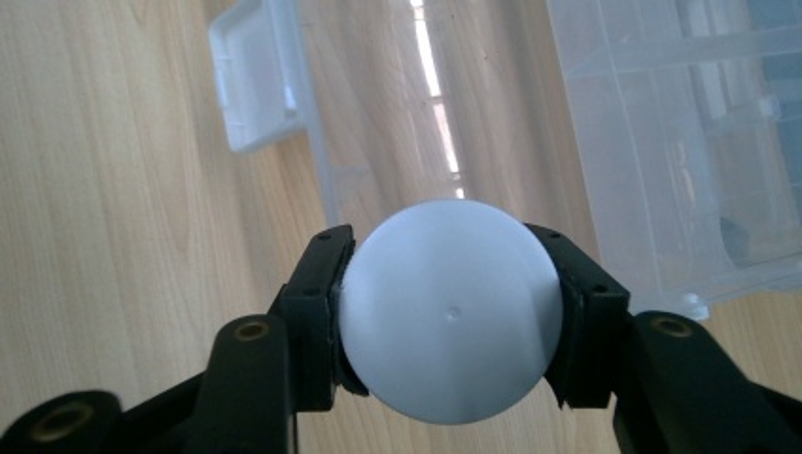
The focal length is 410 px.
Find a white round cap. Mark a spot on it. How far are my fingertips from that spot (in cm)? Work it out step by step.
Where the fingertips would meet: at (432, 258), depth ≈ 11.2 cm
White round cap: at (453, 297), depth ≈ 7.8 cm
Ahead = object depth − fingertip depth = 7.8 − 11.2 = -3.4 cm
Right of the fingertips ≈ 0.1 cm
Down from the fingertips ≈ 0.5 cm
Straight-line distance = √(ahead² + right² + down²) = √((-3.4)² + 0.1² + 0.5²) = 3.4 cm
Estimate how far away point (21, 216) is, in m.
0.23
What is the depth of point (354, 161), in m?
0.28
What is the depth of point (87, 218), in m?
0.24
